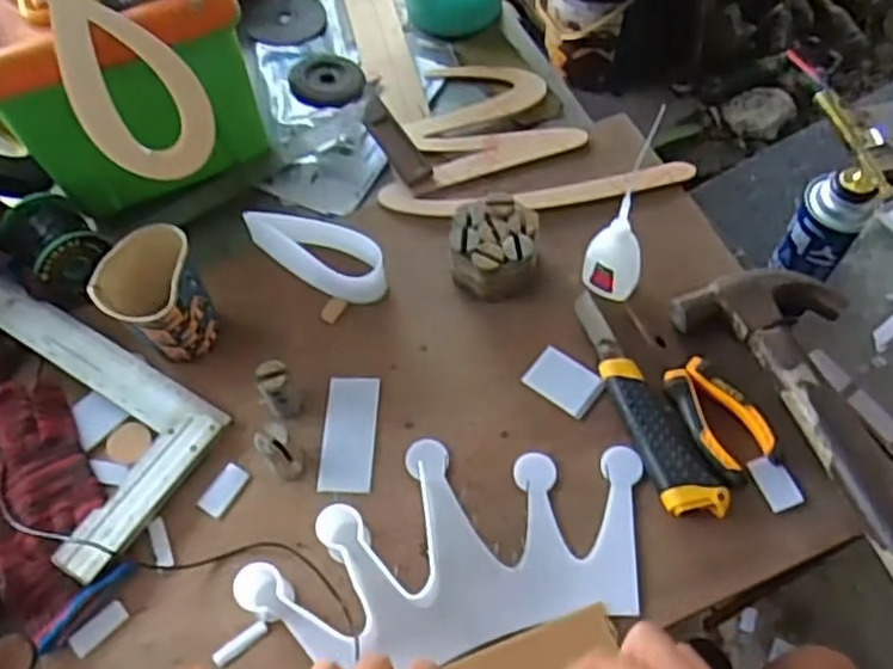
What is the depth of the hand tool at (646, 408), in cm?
58.5
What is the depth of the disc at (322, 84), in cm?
79.6
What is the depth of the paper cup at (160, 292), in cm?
60.4
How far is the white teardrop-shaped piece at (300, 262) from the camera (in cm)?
65.3
